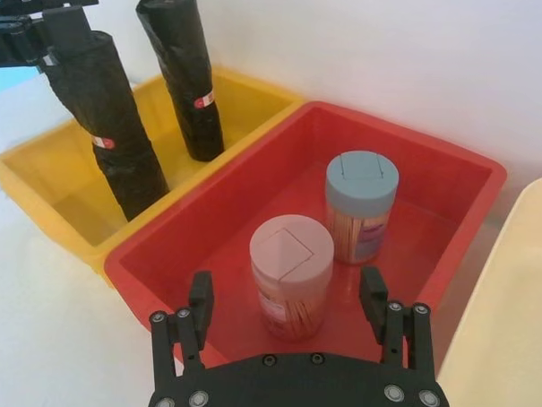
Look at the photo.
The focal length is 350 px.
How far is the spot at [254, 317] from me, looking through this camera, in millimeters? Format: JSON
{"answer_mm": 262}
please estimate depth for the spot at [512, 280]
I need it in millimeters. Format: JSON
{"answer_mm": 264}
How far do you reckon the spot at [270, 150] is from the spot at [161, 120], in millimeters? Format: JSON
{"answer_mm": 177}
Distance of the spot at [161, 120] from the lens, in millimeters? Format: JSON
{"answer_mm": 413}
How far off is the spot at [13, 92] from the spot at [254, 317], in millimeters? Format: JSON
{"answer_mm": 520}
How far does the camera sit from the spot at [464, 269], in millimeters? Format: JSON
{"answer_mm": 276}
